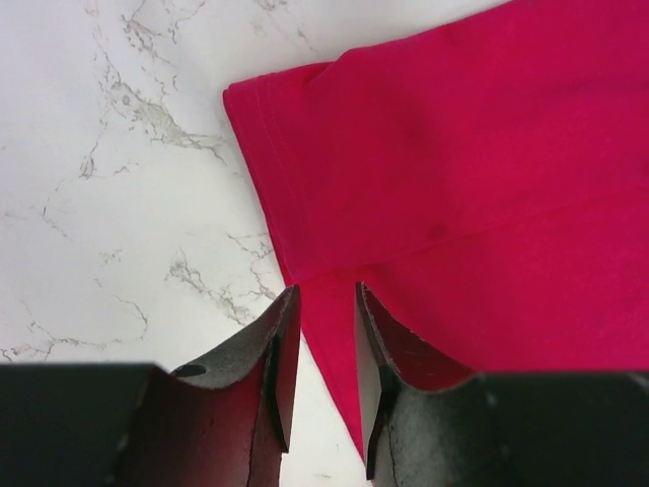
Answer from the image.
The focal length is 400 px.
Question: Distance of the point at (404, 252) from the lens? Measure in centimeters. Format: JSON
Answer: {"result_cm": 20.6}

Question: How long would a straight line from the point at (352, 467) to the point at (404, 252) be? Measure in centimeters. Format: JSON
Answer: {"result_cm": 14.4}

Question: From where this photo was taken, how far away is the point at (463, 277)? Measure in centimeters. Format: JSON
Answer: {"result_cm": 21.1}

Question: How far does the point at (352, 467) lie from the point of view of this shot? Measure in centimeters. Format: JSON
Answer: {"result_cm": 24.8}

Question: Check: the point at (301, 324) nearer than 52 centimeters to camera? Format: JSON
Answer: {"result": true}

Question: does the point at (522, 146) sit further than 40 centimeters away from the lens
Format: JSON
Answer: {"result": false}

